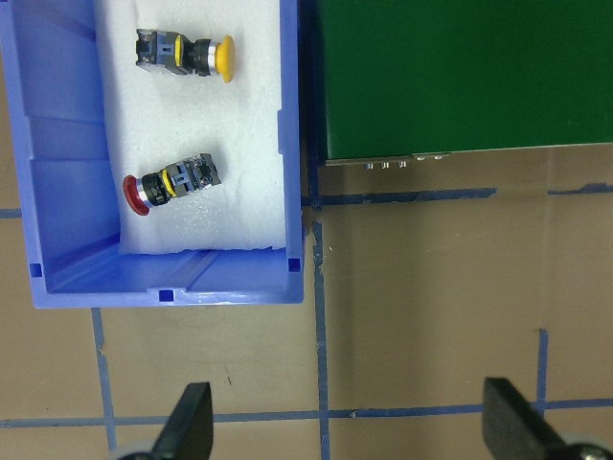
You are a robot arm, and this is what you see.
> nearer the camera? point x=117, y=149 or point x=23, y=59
point x=23, y=59
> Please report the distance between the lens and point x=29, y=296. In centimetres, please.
47
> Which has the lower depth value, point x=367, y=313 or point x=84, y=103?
point x=84, y=103
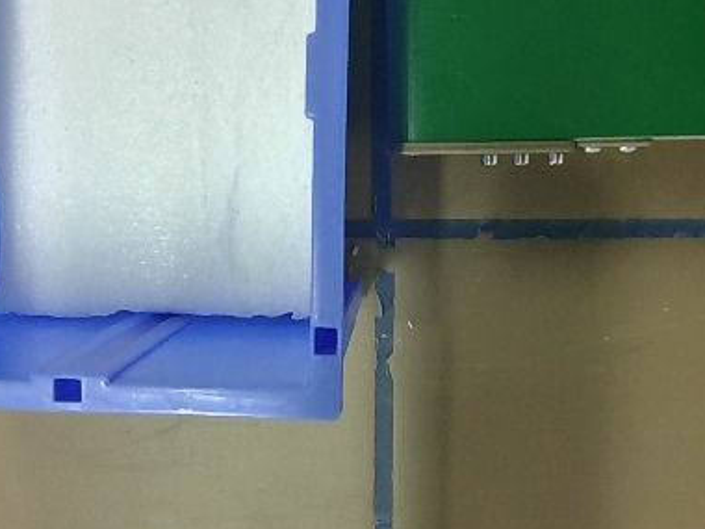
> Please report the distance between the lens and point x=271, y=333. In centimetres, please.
40
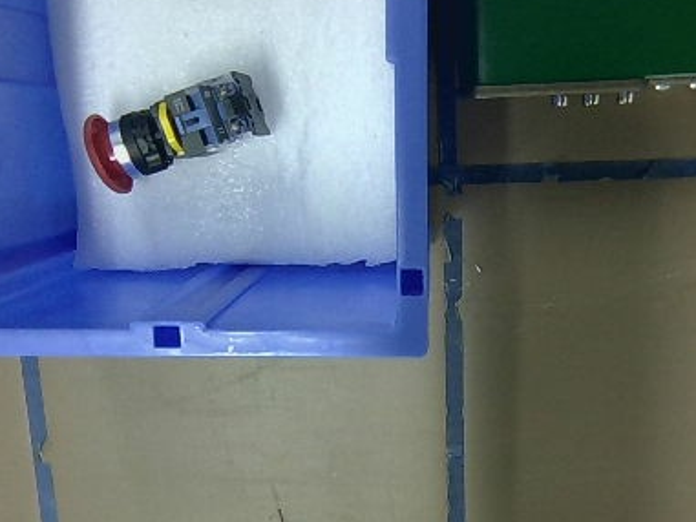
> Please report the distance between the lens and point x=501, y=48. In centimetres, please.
36
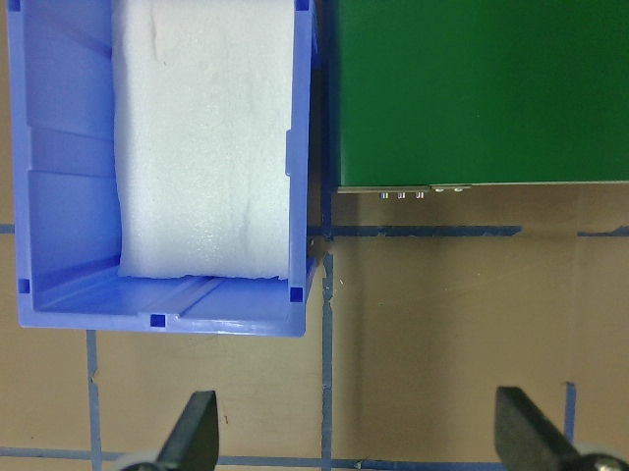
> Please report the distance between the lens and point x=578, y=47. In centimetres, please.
34
